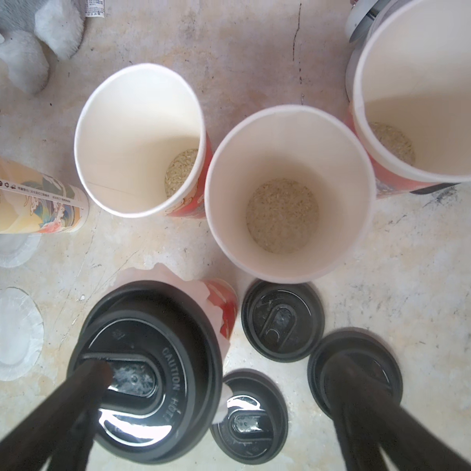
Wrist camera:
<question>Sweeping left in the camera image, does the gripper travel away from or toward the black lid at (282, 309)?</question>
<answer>away from</answer>
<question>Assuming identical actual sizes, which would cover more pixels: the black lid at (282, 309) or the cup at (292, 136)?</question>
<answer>the cup</answer>
